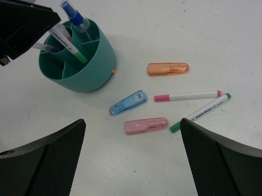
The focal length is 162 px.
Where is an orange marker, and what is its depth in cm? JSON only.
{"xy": [168, 68], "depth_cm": 33.0}
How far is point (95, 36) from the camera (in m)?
0.330
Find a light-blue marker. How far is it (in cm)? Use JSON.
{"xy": [128, 102], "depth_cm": 33.3}
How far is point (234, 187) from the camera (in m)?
0.071
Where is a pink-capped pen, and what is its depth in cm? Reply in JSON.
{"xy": [188, 96], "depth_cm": 30.8}
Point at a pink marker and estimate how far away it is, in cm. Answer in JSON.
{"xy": [146, 125], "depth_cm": 30.6}
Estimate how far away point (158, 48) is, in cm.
36.7
